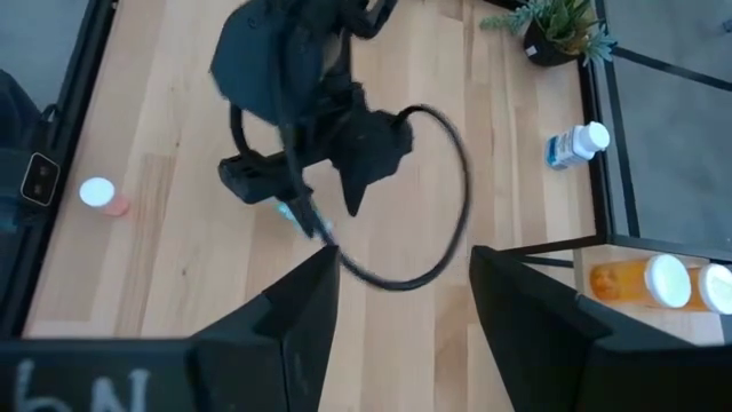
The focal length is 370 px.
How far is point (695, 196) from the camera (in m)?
2.05
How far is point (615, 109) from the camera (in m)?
2.03
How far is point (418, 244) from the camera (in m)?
0.49
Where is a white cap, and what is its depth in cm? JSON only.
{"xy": [667, 275], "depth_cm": 32.2}
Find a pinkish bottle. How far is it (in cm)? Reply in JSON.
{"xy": [100, 196], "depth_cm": 33.2}
